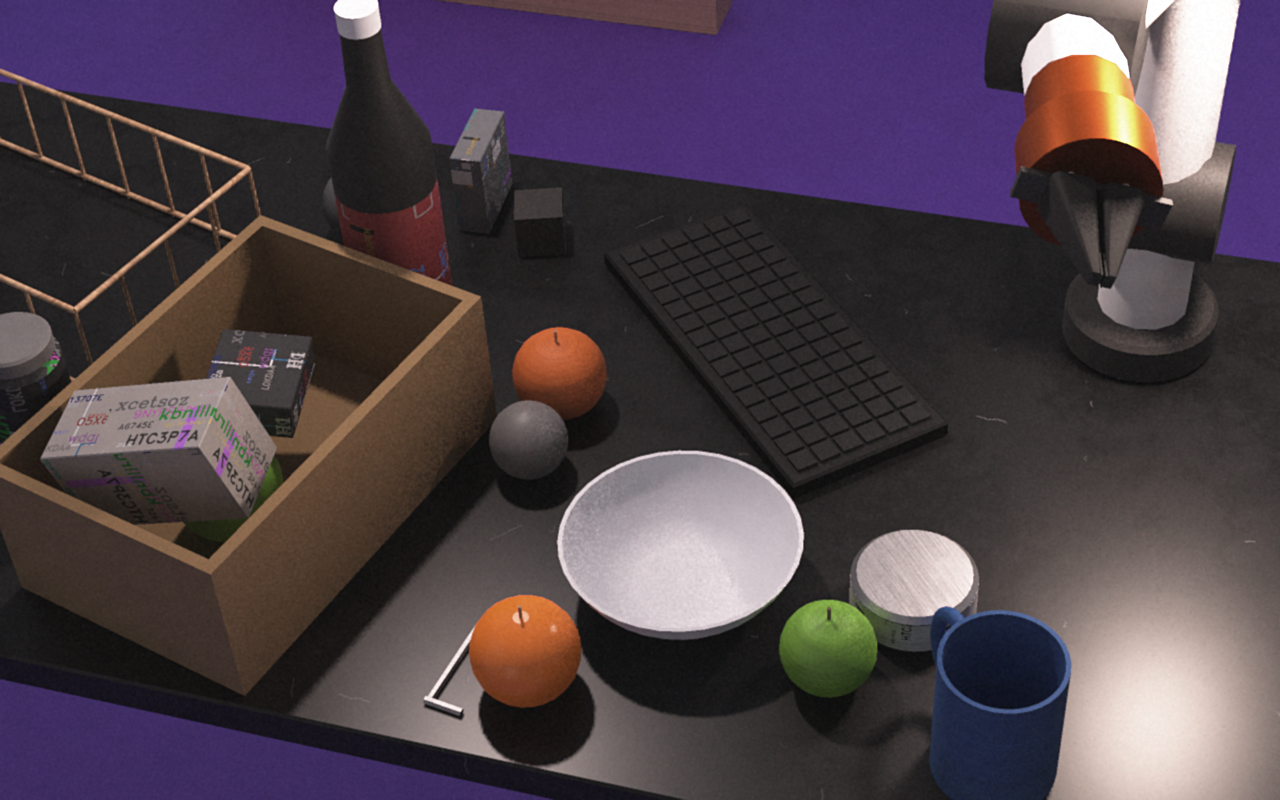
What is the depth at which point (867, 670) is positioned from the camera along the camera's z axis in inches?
53.37

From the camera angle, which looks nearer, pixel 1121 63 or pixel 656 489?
pixel 1121 63

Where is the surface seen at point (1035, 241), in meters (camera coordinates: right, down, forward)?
(0.318, -0.127, 1.705)

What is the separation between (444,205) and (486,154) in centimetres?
8.6

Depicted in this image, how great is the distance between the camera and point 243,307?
5.213ft

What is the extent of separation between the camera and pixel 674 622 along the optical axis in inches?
56.18

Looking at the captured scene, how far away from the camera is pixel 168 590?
4.487 ft

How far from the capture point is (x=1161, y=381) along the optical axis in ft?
5.18

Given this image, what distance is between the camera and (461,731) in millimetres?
1374

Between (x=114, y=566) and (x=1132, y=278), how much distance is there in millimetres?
745

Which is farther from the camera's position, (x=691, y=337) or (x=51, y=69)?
(x=51, y=69)

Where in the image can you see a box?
[162, 451]

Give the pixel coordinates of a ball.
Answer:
[528, 440]

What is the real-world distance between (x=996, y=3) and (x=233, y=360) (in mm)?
578

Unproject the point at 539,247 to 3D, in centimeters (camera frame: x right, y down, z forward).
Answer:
(-8.1, -12.3, 171.7)

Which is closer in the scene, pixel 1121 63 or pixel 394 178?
pixel 1121 63

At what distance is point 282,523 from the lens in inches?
54.15

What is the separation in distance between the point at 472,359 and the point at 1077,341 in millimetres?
453

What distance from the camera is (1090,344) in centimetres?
157.6
